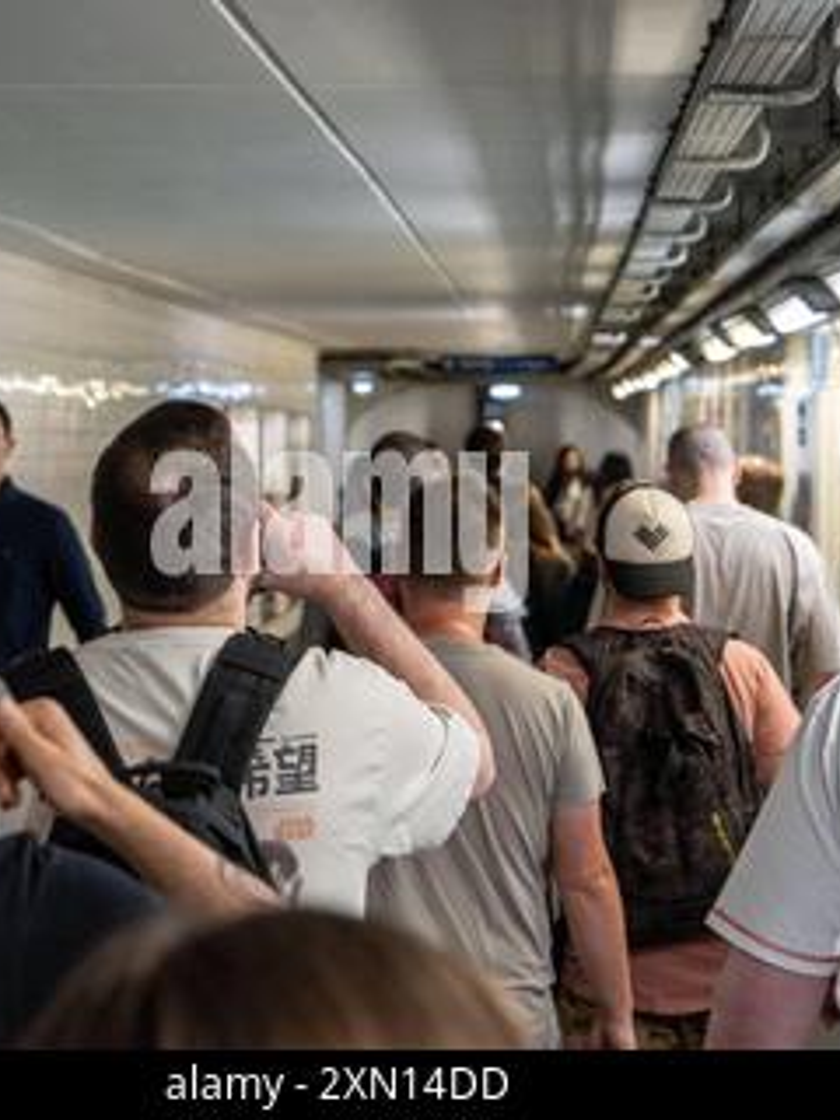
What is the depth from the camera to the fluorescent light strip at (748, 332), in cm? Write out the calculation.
Edges: (726, 318), (771, 345)
Physical span across the line of sight ≈ 27.9 cm
Apparent span = √((771 - 726)² + (345 - 318)²) = 52 px
Focal length ≈ 1840 px
Distance from the camera = focal length × physical span / apparent span = 1840 × 27.9 / 52 = 987.2 cm
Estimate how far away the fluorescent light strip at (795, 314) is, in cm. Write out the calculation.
Edges: (764, 312), (827, 312)
Physical span across the line of sight ≈ 28.0 cm
Apparent span = 827 - 764 = 63 px
Distance from the camera = focal length × physical span / apparent span = 1840 × 28.0 / 63 = 817.8 cm
